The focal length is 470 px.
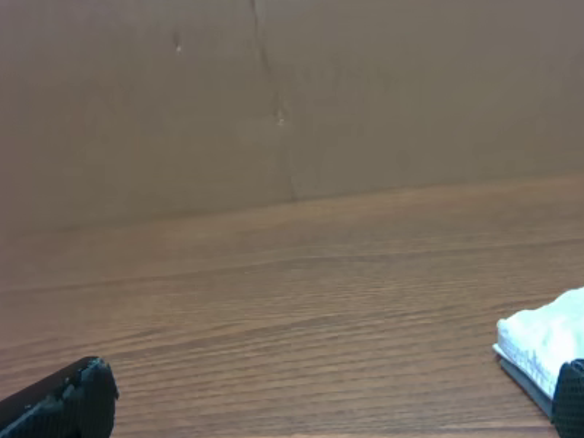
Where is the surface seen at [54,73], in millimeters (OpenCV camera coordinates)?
(-294, -182, 612)

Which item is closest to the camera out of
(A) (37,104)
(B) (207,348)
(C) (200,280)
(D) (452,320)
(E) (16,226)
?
(D) (452,320)

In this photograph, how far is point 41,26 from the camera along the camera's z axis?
58.5cm

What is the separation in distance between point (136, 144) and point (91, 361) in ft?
1.937

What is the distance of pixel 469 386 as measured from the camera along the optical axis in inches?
12.20

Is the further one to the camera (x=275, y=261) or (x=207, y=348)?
(x=275, y=261)

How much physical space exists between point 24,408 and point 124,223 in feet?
2.160

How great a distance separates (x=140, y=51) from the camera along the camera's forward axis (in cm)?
58.4

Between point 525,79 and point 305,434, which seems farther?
point 525,79

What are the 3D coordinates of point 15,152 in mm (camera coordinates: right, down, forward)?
(-375, -92, 675)

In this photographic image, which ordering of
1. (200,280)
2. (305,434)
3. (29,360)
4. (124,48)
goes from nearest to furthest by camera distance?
(305,434) < (29,360) < (200,280) < (124,48)

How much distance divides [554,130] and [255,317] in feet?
1.409

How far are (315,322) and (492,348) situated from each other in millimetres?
146

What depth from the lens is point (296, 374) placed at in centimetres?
35.7

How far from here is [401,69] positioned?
55.2 centimetres

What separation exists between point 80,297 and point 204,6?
0.354 metres

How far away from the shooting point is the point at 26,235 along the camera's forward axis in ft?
2.410

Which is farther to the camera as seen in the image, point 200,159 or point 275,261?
point 200,159

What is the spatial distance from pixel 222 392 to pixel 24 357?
0.213 m

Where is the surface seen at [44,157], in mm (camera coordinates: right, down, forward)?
(-336, -84, 673)

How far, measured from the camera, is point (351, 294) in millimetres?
433

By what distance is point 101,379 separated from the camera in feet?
0.310

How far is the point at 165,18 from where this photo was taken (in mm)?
561
